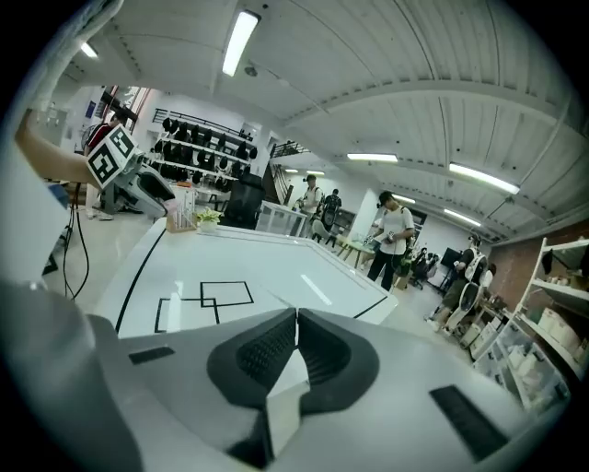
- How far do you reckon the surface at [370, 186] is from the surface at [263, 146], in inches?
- 141.7 in
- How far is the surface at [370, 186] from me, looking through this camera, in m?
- 4.255 m
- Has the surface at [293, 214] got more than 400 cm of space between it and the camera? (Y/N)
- N
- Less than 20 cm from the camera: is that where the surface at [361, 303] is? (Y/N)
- N
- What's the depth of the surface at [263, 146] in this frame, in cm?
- 319.7 cm
